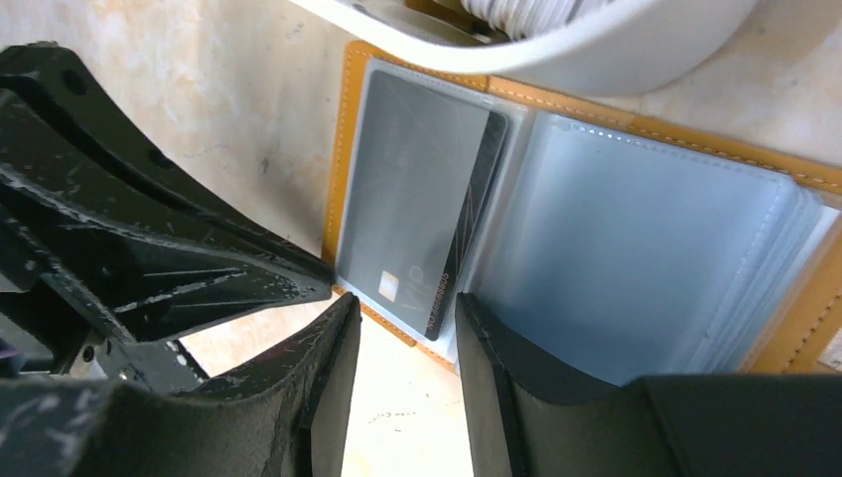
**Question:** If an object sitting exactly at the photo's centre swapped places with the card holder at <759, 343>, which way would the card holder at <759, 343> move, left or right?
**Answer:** left

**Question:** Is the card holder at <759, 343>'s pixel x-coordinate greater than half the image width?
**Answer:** yes

